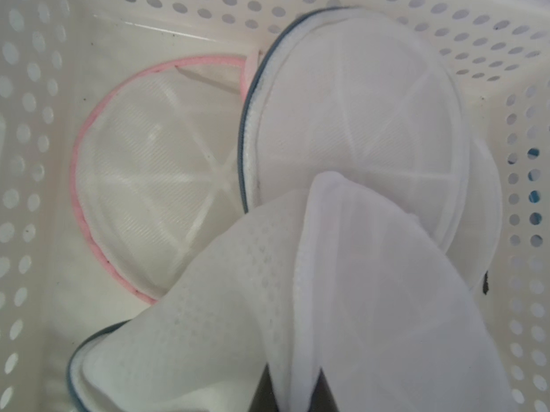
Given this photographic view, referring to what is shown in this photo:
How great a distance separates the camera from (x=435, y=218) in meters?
0.157

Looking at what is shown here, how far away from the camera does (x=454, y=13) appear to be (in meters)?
0.172

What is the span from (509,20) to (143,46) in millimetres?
227

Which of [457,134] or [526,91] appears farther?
[526,91]

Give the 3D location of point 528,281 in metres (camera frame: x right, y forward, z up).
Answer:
(0.184, 0.207, -0.051)

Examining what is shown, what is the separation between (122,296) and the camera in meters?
0.182

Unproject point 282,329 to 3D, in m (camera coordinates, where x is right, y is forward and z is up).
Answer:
(0.002, 0.077, -0.030)

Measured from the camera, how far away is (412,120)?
0.159m

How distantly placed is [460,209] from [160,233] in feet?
0.563

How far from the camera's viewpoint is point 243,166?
0.443 ft

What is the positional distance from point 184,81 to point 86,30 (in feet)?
0.210

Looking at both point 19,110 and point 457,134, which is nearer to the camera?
point 19,110

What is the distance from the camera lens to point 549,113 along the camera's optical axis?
20.2cm

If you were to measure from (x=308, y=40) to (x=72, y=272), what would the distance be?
0.176 meters

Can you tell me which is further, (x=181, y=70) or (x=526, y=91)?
(x=526, y=91)

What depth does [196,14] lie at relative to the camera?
0.188 meters

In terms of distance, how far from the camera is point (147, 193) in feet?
0.582

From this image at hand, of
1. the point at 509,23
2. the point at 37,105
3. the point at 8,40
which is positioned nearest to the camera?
the point at 8,40

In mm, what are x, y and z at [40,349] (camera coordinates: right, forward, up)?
(-128, 169, -73)

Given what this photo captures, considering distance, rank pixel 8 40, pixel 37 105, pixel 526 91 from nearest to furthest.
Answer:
pixel 8 40 → pixel 37 105 → pixel 526 91

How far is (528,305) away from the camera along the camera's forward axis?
20.5 centimetres

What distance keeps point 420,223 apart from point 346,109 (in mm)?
68

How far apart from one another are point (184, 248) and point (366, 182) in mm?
111
